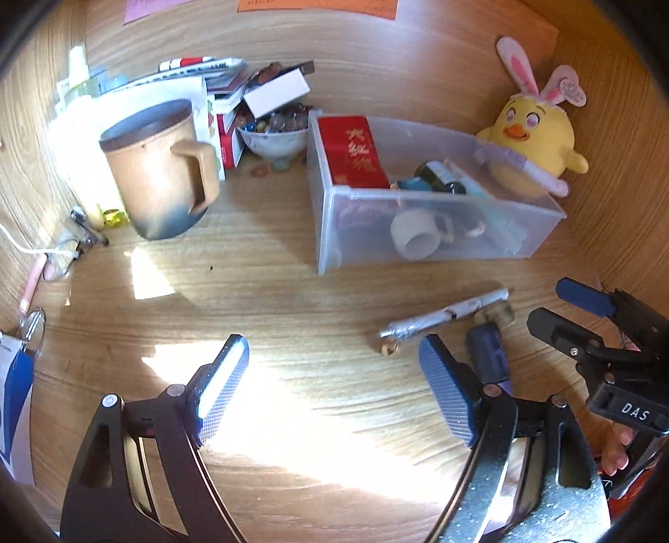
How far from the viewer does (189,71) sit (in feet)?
0.562

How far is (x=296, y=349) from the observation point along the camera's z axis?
16.1 cm

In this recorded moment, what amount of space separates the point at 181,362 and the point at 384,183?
0.221 meters

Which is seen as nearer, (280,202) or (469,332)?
(469,332)

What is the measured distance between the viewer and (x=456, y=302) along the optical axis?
0.195m

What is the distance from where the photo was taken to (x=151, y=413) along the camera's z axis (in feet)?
0.187

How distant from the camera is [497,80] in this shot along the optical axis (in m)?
0.278

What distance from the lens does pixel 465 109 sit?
33.2 centimetres

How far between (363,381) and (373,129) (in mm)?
254

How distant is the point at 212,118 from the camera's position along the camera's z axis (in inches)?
8.48

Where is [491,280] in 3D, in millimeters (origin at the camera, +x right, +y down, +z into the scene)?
(152, 10, 215)

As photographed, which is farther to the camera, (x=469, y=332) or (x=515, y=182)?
(x=515, y=182)

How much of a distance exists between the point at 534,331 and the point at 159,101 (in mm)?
351

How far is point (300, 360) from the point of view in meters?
0.156

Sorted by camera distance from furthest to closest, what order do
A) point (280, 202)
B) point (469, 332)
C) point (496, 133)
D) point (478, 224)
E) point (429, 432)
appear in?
point (496, 133), point (280, 202), point (478, 224), point (469, 332), point (429, 432)

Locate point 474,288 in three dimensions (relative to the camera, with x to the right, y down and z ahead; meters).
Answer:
(0.126, 0.016, 0.207)

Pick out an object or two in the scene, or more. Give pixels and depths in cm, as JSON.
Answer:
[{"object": "brown mug", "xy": [161, 167], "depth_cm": 15.4}, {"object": "yellow plush chick", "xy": [533, 138], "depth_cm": 24.4}]

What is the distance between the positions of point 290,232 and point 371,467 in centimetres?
19.6
